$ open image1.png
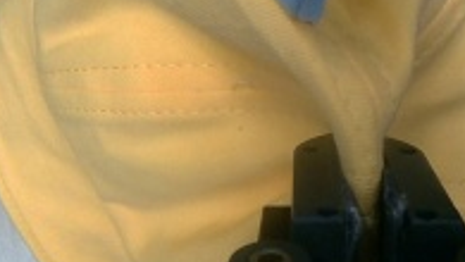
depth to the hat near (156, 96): 12.9 cm.
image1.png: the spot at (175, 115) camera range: 12.9 cm.
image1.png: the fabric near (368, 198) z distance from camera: 9.2 cm.
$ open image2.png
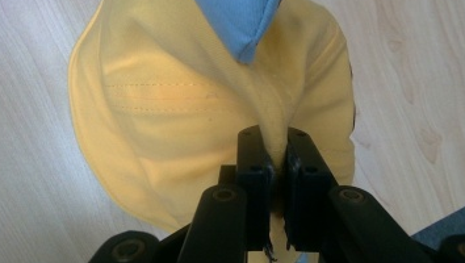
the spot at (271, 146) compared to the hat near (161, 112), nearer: The spot at (271, 146).
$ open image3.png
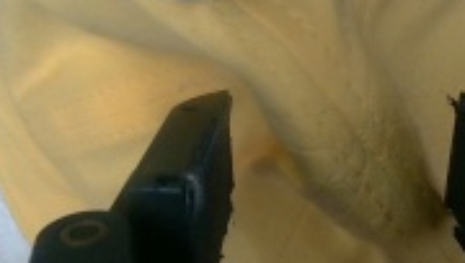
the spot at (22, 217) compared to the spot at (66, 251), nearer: The spot at (66, 251).
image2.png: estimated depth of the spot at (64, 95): 22.2 cm.
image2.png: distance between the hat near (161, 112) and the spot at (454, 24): 30.2 cm.
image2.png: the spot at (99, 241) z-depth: 23.4 cm.
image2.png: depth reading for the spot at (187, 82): 12.3 cm.
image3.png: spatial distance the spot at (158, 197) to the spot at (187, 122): 2.2 cm.
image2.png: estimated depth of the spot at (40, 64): 21.7 cm.
